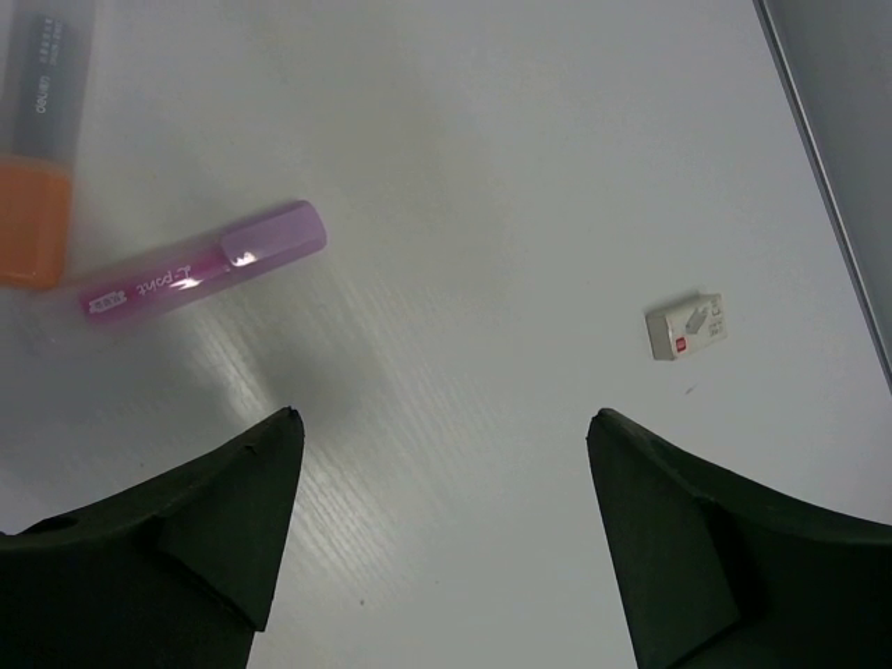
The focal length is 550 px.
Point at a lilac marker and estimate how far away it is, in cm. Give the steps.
Position in the image: (159, 282)
Edge pixels: (165, 250), (185, 303)
Apparent size = √((185 − 165)² + (303 − 250)²) = 57 px
Actual size ≈ 2.3 cm
Depth = focal length × actual size / apparent size = 550 × 2.3 / 57 = 22.2 cm
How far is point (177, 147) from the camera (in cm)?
22.6
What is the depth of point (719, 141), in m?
0.39
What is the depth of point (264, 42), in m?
0.24
